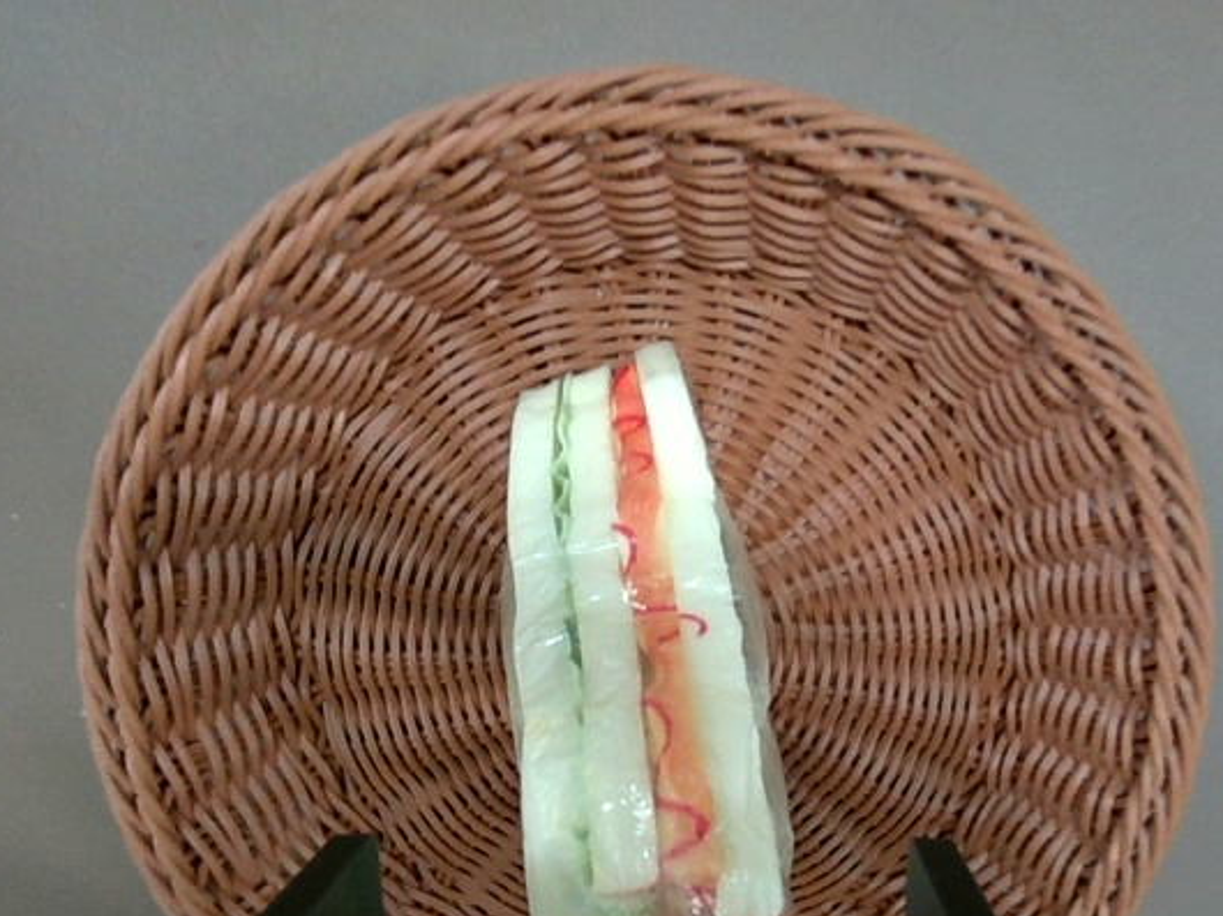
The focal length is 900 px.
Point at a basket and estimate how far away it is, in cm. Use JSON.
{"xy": [949, 455], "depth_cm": 26.7}
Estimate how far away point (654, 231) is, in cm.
24.4
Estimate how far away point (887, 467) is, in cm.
26.3
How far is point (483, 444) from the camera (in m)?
0.262
